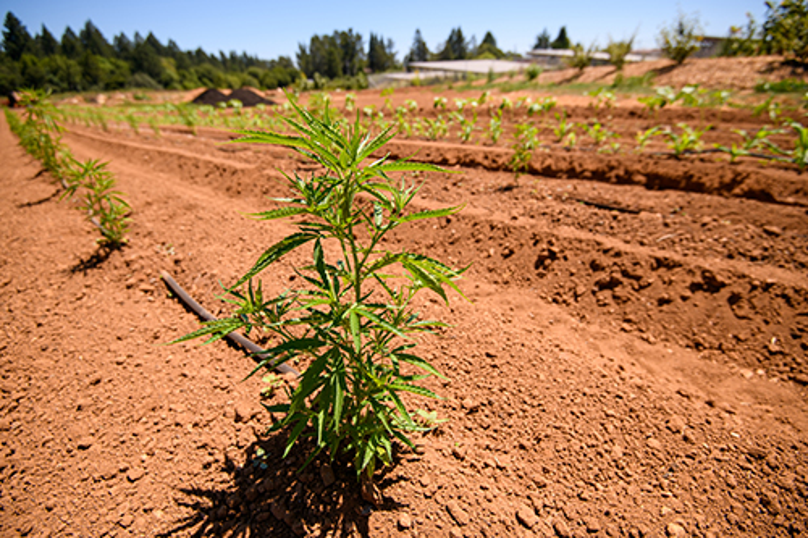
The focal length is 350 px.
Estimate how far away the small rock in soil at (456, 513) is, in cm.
146.5
